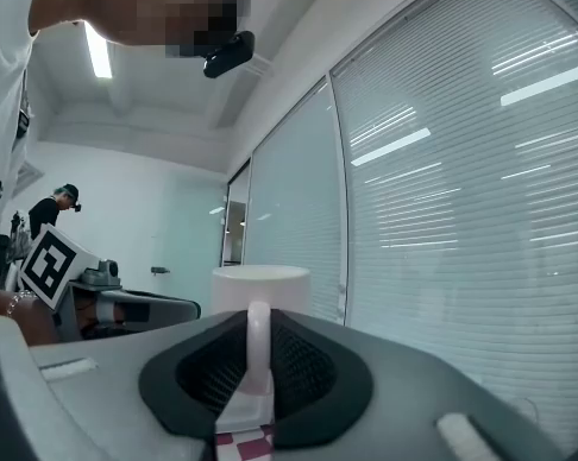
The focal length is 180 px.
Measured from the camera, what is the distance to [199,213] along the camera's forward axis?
7.363 ft

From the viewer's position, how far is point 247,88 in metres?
2.042

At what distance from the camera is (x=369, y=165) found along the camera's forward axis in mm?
682

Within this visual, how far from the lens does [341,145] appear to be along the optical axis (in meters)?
0.794

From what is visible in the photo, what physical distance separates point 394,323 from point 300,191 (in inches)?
30.94

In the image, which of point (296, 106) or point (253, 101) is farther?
point (253, 101)

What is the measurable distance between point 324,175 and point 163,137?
261.3 centimetres

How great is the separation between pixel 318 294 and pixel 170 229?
2071 mm

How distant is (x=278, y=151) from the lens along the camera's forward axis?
1.314 meters

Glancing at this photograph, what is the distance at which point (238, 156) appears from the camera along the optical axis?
2154 millimetres

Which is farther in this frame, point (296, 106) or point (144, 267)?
point (144, 267)

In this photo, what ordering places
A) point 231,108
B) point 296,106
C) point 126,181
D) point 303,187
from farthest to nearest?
point 231,108 → point 126,181 → point 296,106 → point 303,187

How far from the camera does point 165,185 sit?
2026mm

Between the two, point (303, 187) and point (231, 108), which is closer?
point (303, 187)

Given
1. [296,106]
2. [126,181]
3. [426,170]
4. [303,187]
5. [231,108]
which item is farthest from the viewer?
[231,108]

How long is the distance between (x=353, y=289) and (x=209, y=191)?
231.4 centimetres

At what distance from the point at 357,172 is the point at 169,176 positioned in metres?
2.385

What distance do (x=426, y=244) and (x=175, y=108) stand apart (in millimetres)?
3309

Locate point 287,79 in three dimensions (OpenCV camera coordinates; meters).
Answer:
(0.022, -1.350, 1.317)

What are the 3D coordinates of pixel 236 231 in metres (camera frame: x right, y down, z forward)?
(-0.749, 0.010, 2.470)

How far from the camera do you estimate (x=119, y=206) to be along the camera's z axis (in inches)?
65.35

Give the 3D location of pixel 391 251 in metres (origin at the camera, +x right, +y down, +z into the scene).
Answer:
(0.349, 0.071, 0.577)

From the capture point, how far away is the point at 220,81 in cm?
173.8
